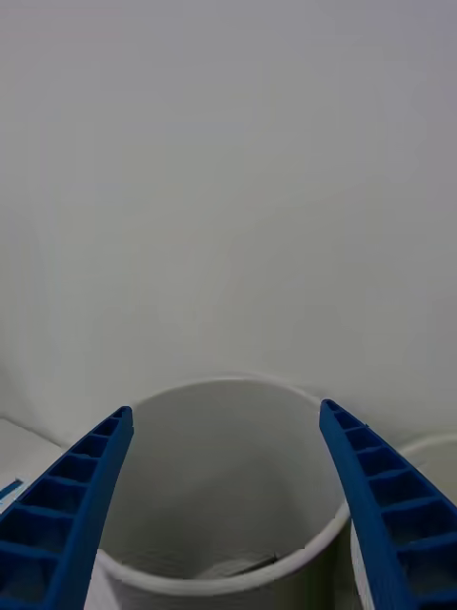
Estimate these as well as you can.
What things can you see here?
two round bins, a pale wall, blue gripper fingers

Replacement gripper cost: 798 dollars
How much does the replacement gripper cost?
798 dollars

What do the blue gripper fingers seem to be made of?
plastic or rubber

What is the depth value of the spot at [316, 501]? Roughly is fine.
Around 34 centimetres.

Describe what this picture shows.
Two blue gripper fingers reach toward an open, round, whitish bin in front of a plain pale wall, with part of a second bin at the right.

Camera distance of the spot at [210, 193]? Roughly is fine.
Around 34 centimetres.

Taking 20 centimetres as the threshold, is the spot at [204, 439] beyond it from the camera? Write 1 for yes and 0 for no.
1

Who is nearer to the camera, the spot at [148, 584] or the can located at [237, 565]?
The spot at [148, 584].

